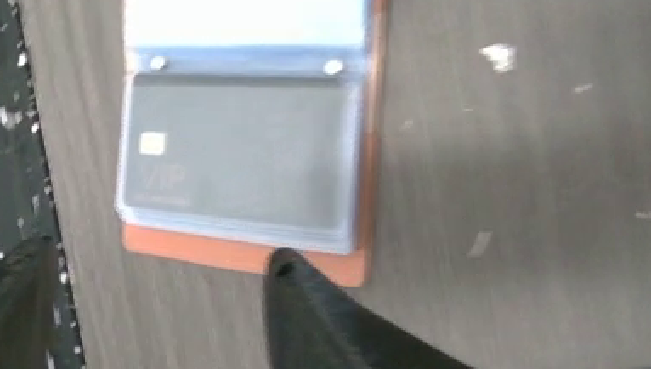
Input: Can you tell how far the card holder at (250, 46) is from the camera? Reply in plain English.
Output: Approximately 273 mm.
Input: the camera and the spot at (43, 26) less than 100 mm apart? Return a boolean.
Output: False
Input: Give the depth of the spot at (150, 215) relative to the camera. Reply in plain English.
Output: It's 286 mm away.
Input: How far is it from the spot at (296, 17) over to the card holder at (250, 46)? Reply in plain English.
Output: Close to 20 mm.
